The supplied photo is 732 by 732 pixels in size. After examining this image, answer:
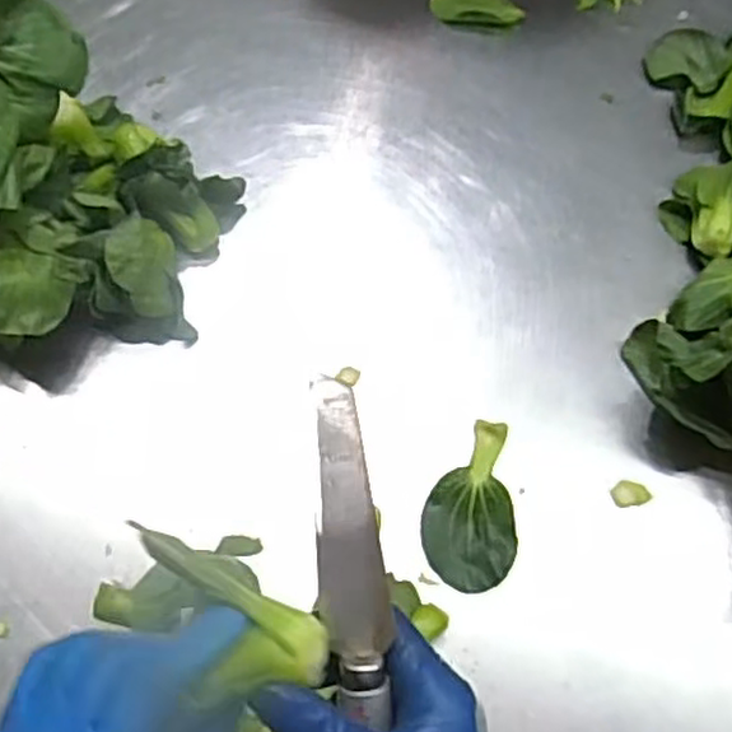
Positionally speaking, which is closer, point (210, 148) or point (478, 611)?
point (478, 611)

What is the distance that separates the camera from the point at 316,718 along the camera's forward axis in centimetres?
29.0

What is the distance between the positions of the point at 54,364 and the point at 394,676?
1.049ft

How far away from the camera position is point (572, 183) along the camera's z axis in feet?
2.00

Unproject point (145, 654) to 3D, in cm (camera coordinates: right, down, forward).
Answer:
(-7.7, 10.1, 29.3)

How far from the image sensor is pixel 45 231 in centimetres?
49.6

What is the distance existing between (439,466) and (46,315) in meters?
0.25

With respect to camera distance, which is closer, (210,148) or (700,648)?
(700,648)

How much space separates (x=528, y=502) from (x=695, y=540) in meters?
0.10

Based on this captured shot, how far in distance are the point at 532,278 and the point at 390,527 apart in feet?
0.66

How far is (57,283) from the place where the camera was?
48.6 cm

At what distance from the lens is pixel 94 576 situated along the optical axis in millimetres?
484

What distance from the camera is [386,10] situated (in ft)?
2.17

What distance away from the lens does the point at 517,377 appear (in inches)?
21.58

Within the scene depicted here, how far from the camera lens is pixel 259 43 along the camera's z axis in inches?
25.21

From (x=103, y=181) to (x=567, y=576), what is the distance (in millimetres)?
384

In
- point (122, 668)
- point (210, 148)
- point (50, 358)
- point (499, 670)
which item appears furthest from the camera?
point (210, 148)

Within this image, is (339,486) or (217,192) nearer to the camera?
(339,486)

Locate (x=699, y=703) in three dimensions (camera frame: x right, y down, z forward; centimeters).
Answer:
(18.4, 18.6, 47.2)

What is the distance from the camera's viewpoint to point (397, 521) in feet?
1.66

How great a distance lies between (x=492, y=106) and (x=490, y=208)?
89 millimetres

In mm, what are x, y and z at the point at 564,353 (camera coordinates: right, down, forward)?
(132, -9, 559)

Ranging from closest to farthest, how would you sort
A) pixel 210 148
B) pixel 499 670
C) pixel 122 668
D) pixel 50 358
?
pixel 122 668, pixel 499 670, pixel 50 358, pixel 210 148
